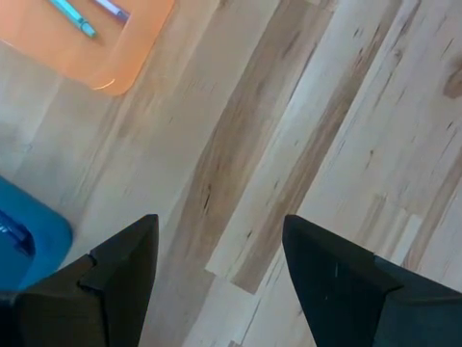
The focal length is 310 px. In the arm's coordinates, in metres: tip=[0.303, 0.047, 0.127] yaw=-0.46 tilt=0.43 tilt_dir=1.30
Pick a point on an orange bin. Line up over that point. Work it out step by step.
Orange bin: pixel (101, 61)
Where the gripper would land: (227, 212)
Error right in the image ≈ -0.104 m
Error up in the image ≈ 0.126 m
Image right, in the arm's axes = (cos(yaw), sin(yaw)) = (cos(-0.46), sin(-0.46)) = (0.896, -0.444)
Image up, in the arm's axes = (-sin(yaw), cos(yaw)) = (0.444, 0.896)
Move = error right · image right + error up · image up = -0.104 · (0.896, -0.444) + 0.126 · (0.444, 0.896) = (-0.037, 0.159) m
Goal = tip + move = (0.303, 0.047) + (-0.037, 0.159) = (0.266, 0.206) m
Length of the move = √((-0.037)² + 0.159²) = 0.163 m
Lined up before the move (within 0.02 m)? 0.163 ≥ 0.02, so no
